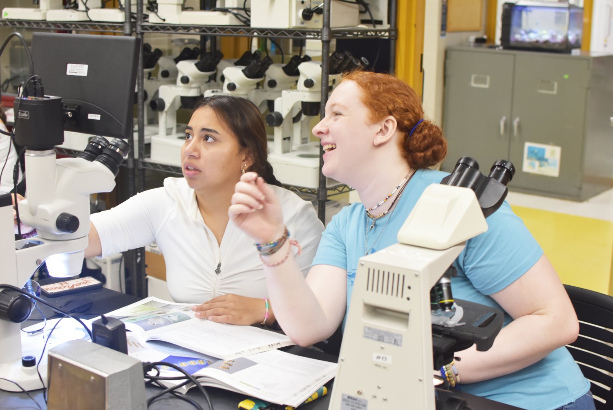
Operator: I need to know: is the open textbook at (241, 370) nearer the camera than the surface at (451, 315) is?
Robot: No.
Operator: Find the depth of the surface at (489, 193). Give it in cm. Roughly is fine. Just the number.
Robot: 170
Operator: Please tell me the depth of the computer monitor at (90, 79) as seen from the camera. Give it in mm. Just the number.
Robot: 2013
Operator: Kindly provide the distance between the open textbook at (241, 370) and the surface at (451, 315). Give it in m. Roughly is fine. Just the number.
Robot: 0.47
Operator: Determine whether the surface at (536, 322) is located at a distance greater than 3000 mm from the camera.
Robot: No.
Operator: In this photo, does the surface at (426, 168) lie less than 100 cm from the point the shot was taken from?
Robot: No.
